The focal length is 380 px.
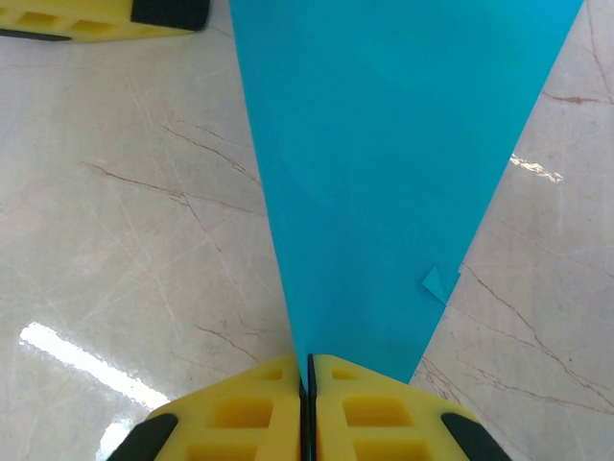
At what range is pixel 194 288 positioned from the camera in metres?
0.100

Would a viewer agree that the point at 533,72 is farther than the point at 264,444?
Yes

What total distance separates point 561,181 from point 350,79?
0.216 ft

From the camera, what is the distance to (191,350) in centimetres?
9.8

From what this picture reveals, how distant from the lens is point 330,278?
0.332 ft

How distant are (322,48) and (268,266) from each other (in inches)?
2.52

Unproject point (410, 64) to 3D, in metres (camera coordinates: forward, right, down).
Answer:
(0.107, 0.031, -0.048)

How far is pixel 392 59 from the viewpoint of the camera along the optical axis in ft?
0.351

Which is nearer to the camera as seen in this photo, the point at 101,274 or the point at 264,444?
the point at 264,444

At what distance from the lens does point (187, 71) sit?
0.107 meters

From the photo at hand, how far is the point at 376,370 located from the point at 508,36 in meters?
0.102

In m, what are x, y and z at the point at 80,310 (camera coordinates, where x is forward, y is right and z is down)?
(0.099, -0.059, 0.021)

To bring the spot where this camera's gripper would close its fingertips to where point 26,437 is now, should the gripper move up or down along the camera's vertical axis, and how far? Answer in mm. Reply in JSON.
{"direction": "down", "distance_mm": 17}

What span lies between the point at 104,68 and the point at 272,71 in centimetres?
4.8

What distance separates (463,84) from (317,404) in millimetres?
93

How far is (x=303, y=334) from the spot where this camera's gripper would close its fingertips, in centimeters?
1.1

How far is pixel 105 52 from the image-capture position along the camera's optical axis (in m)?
0.107

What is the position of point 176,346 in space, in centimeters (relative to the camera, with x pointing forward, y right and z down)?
(9.8, -3.3, 3.0)

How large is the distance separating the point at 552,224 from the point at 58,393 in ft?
0.457

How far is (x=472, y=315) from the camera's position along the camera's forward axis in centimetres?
10.0

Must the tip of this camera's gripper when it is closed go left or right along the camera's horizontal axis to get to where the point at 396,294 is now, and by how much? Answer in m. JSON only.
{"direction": "right", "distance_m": 0.024}

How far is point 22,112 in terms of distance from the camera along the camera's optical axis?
0.344 ft

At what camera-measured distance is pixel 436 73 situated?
107 mm

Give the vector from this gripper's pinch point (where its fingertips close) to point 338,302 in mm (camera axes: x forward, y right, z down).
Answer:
(8, 8, -16)
